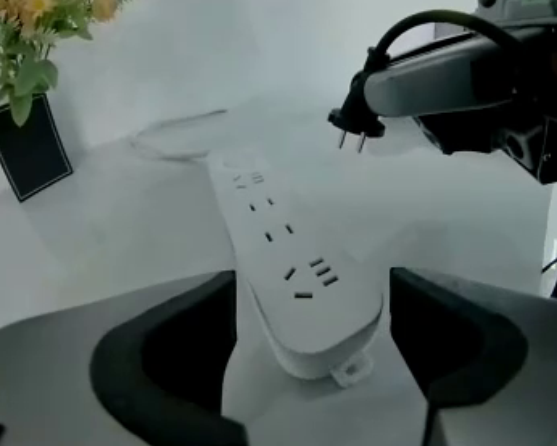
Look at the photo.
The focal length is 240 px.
1. is point (498, 174) closer than 40 cm to the camera
(A) No
(B) Yes
B
2. What's the depth of point (364, 216) in this frame?
(A) 10.9 cm
(B) 15.3 cm
(C) 21.4 cm
C
3. distance camera point (187, 152)
(A) 33.6 cm
(B) 9.0 cm
(C) 17.4 cm
A
4. So is point (313, 49) further from the camera than 98 cm, would you say?
(A) No
(B) Yes
A
5. How far off is point (400, 245) from whoever took this picture?
(A) 12.0 cm
(B) 7.8 cm
(C) 18.4 cm
C
6. From where this photo was taken, how far away is point (110, 8)?
(A) 11.0 cm
(B) 18.8 cm
B
7. How far into the scene is point (448, 245), counting from the camera?
(A) 3.9 cm
(B) 8.2 cm
(C) 17.5 cm
C
